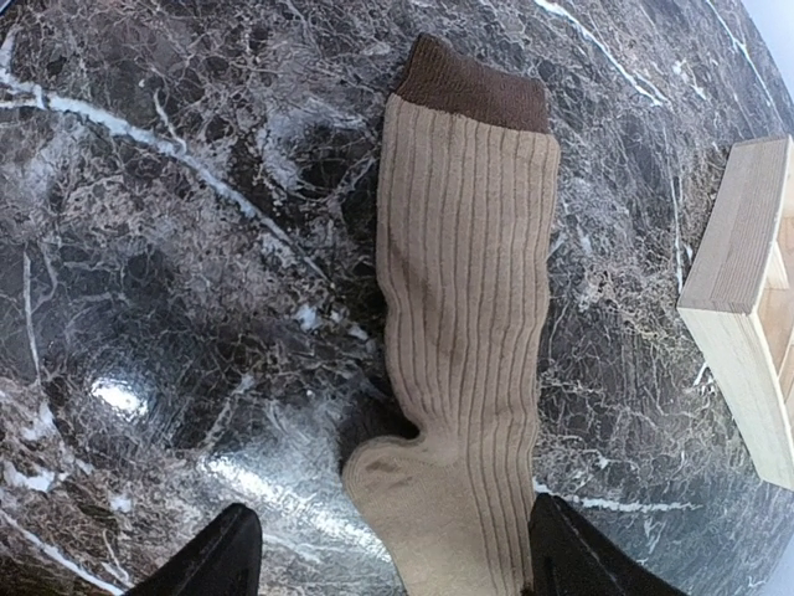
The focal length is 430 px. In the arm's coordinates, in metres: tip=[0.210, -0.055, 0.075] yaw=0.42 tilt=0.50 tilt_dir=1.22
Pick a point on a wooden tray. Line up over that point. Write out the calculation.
Wooden tray: at (737, 297)
Spot straight below the gripper: (332, 433)
Gap right in the picture ≈ 0.212 m
Gap up in the picture ≈ 0.046 m
Picture right, in the arm's axes = (cos(yaw), sin(yaw)) = (cos(0.42), sin(0.42)) = (0.913, 0.408)
Picture up, in the arm's axes = (-sin(yaw), cos(yaw)) = (-0.408, 0.913)
Move = gap right × picture right + gap up × picture up = 0.212 × (0.913, 0.408) + 0.046 × (-0.408, 0.913) = (0.175, 0.128) m
Target = tip + move = (0.210, -0.055) + (0.175, 0.128) = (0.385, 0.073) m
Distance to move = √(0.175² + 0.128²) = 0.217 m
Lined up to begin with (within 0.02 m)? 0.217 ≥ 0.02, so no
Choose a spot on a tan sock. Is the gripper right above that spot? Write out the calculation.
Tan sock: at (467, 191)
Spot straight below the gripper: (332, 433)
Gap right in the picture ≈ 0.055 m
Gap up in the picture ≈ 0.091 m
Picture right, in the arm's axes = (cos(yaw), sin(yaw)) = (cos(0.42), sin(0.42)) = (0.913, 0.408)
Picture up, in the arm's axes = (-sin(yaw), cos(yaw)) = (-0.408, 0.913)
Move = gap right × picture right + gap up × picture up = 0.055 × (0.913, 0.408) + 0.091 × (-0.408, 0.913) = (0.013, 0.106) m
Target = tip + move = (0.210, -0.055) + (0.013, 0.106) = (0.223, 0.051) m
Distance to move = √(0.013² + 0.106²) = 0.107 m
Lined up (within 0.02 m)? 0.107 ≥ 0.02, so no
